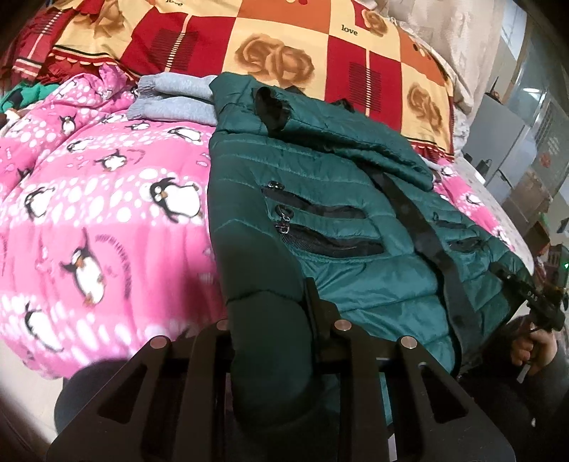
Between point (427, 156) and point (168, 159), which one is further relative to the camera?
point (427, 156)

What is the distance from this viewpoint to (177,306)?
13.8cm

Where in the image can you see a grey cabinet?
[498,139]

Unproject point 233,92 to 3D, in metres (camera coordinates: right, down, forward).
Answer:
(-0.068, -0.195, 0.256)

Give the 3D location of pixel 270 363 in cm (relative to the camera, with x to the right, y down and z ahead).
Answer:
(-0.4, 4.3, 6.3)

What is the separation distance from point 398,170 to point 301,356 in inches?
11.43

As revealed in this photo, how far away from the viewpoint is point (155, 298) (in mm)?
134

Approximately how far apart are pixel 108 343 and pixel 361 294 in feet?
0.604

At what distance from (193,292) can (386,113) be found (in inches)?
27.00

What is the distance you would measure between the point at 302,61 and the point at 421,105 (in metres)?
0.438

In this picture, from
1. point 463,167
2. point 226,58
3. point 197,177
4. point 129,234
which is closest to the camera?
point 129,234

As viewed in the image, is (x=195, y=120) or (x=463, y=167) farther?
(x=463, y=167)

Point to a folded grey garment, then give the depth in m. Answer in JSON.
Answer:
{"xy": [177, 109], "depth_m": 0.309}

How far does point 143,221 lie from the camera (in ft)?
0.507

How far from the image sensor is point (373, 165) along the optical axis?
262 millimetres

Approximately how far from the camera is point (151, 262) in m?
0.144

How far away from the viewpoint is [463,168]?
2.141 ft

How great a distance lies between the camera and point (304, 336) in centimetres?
7.7

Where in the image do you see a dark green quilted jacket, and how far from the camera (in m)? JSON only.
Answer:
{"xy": [338, 199], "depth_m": 0.191}

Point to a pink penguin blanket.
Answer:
(89, 213)

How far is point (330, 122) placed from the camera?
0.759 feet
